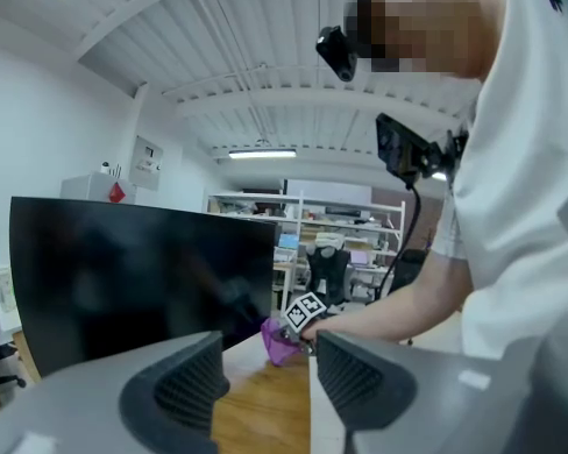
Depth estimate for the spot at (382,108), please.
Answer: approximately 162.2cm
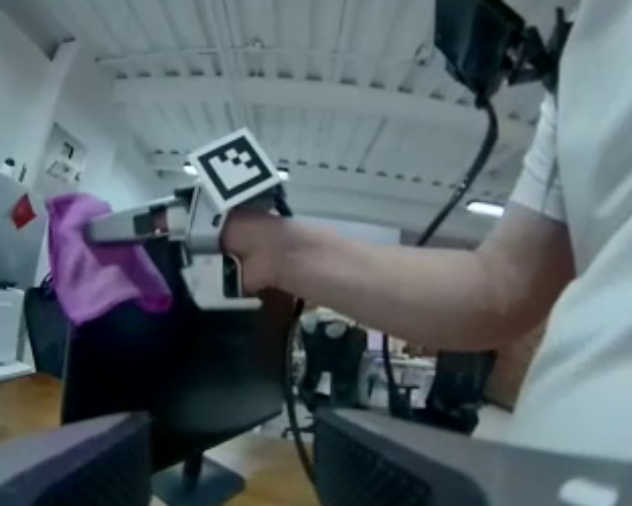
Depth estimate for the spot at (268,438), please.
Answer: approximately 74.2cm
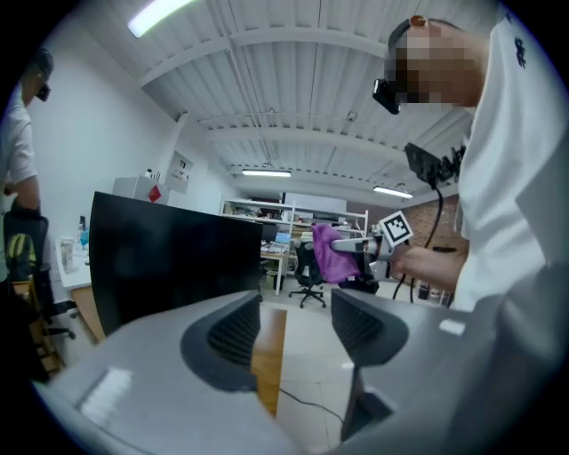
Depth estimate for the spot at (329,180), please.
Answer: approximately 321.9cm
